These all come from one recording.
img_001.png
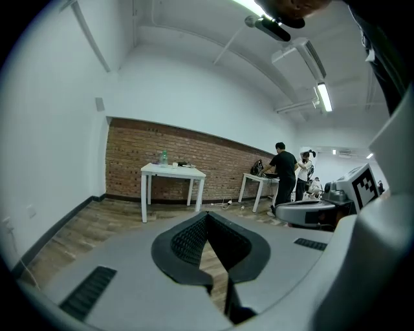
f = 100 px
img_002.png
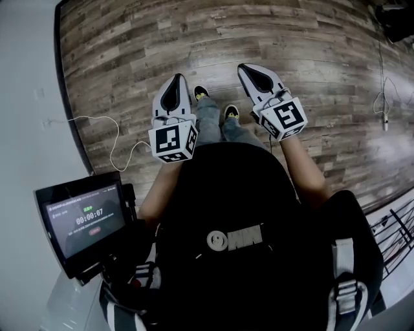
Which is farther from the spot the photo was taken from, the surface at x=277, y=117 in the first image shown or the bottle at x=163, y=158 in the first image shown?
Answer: the surface at x=277, y=117 in the first image shown
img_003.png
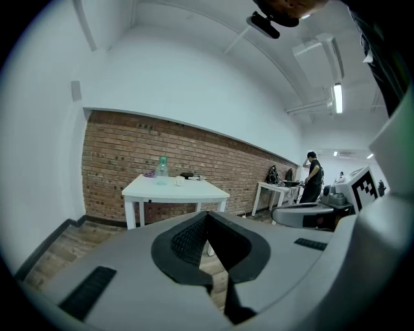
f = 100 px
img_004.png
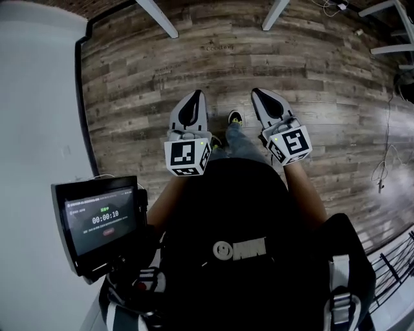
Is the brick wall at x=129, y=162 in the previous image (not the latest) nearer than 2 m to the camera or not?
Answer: yes
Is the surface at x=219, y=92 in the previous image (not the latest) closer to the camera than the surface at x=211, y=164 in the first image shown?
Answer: yes
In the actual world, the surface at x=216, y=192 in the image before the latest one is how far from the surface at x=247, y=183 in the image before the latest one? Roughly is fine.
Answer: 1.1 m
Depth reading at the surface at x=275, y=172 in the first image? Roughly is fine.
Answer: 2.9 m
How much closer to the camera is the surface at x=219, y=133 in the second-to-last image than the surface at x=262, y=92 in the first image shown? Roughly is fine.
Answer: 0.9 m
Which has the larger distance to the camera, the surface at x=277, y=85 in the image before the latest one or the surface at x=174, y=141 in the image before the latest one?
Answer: the surface at x=277, y=85 in the image before the latest one
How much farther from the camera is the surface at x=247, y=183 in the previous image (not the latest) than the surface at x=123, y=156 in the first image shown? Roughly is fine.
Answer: 0.4 m
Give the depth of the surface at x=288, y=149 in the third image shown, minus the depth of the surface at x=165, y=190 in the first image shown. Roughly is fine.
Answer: 0.6 m
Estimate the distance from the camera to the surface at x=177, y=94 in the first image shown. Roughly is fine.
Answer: 1.4 m
